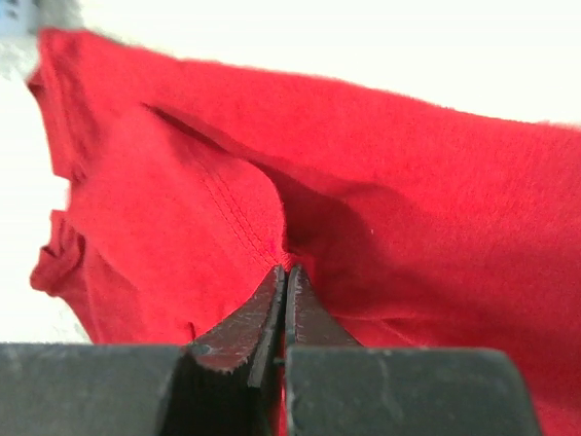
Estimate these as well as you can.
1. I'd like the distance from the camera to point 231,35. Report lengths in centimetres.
21.4 centimetres
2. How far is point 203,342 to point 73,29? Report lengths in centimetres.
31.3 centimetres
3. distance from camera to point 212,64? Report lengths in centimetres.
21.5 centimetres
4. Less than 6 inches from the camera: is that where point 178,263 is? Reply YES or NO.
NO
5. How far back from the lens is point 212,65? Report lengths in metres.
0.215 metres
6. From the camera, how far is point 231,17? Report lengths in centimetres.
21.2 centimetres
